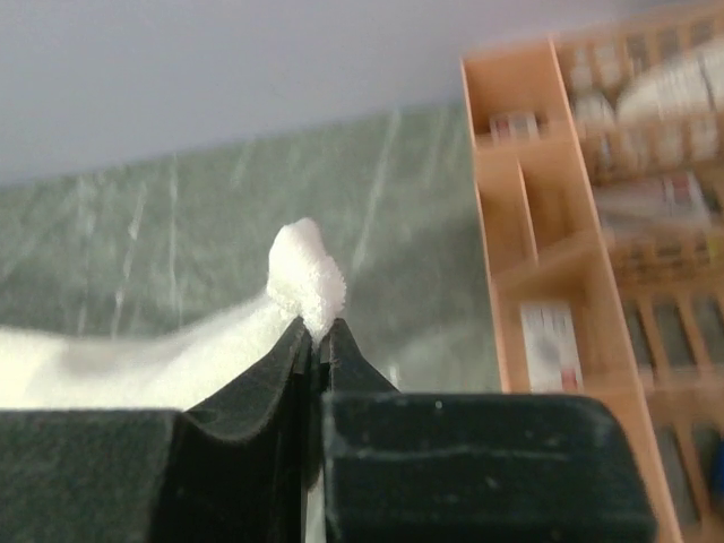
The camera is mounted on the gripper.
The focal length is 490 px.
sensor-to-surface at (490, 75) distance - 376 mm
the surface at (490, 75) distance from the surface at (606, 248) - 170 mm
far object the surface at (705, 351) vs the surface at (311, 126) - The surface at (311, 126)
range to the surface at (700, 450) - 302 mm
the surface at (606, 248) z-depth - 282 mm
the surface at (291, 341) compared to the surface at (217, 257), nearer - The surface at (291, 341)
